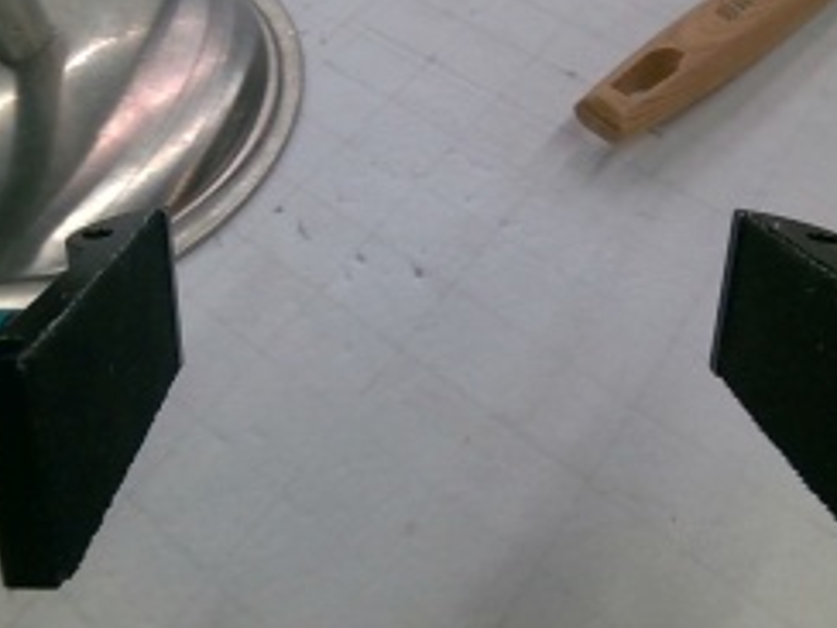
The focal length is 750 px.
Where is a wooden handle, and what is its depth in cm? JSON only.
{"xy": [759, 8], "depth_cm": 20.3}
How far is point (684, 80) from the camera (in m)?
0.191
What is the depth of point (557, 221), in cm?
18.7
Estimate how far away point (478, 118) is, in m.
0.207
